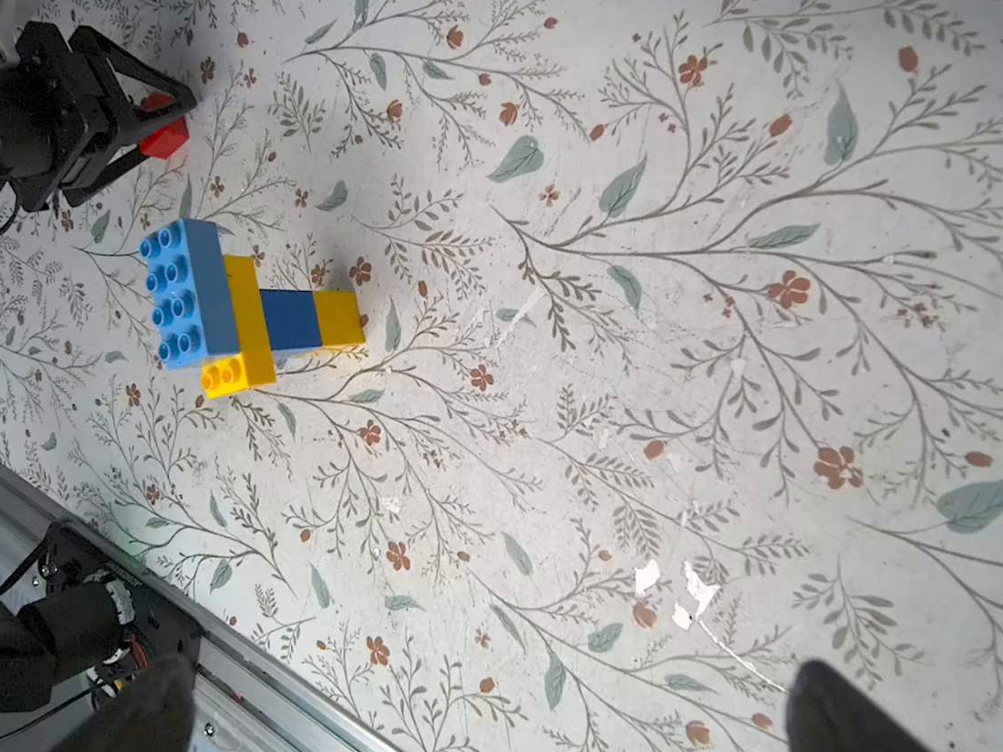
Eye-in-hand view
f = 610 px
Would the blue studded plastic brick at (182, 249) go between two walls 0.05 metres apart?
yes
What distance is the blue studded plastic brick at (182, 249) from the camera at in metres?
0.288 metres
